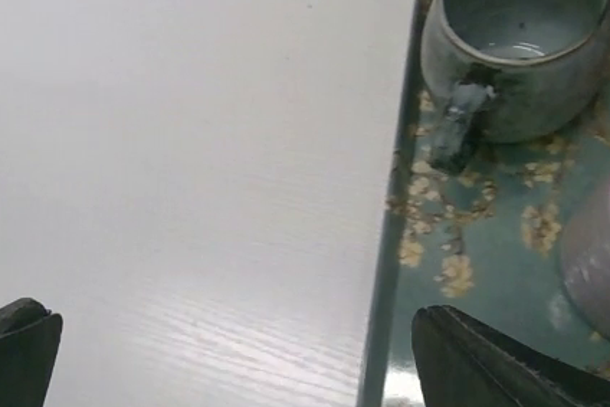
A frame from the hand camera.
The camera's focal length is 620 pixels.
(1) Which side of the grey mug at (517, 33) would you tap to send it away from the middle of the picture, right or left?
Solution: left
(2) Relative to the gripper in the camera image, which side does the grey mug occupy, right or left?
Solution: right
